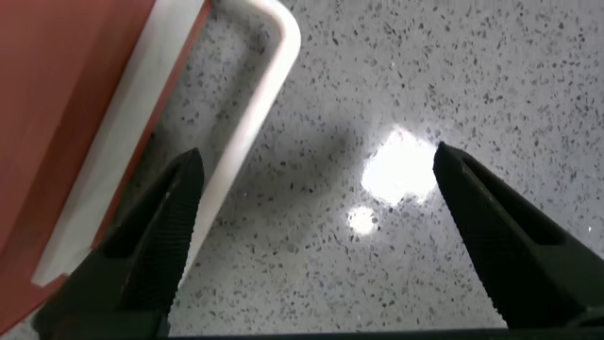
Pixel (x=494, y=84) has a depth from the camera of 18.3 centimetres.
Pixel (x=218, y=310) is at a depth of 19.3 centimetres.
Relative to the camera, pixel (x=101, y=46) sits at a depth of 9.9 centimetres.
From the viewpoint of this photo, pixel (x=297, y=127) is 18.1 centimetres away.
